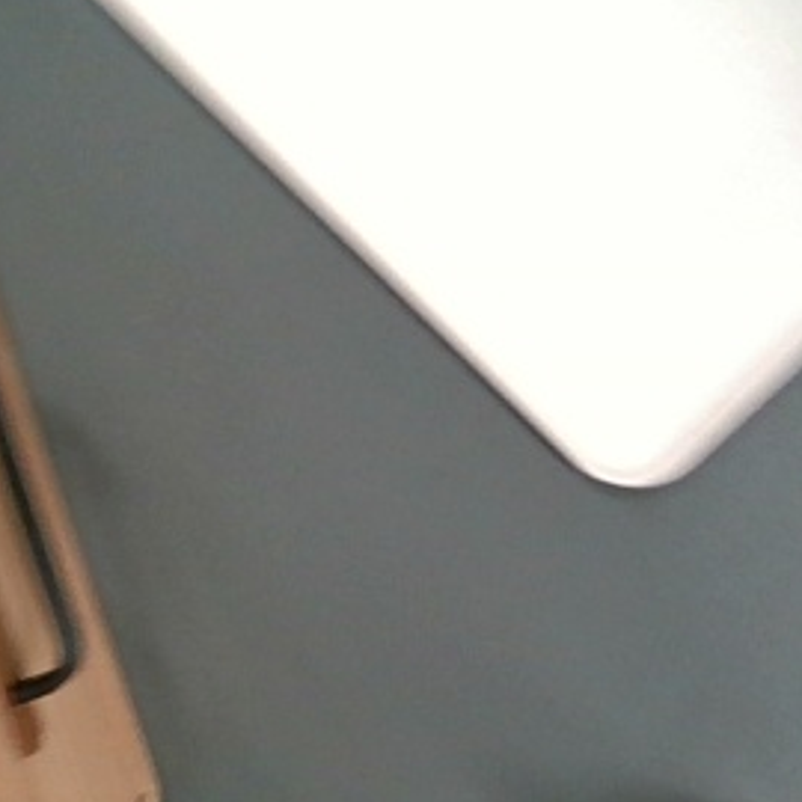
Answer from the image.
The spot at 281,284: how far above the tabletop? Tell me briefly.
Its height is 0.000 meters.
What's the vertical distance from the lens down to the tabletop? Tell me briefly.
The camera is at 0.550 meters.
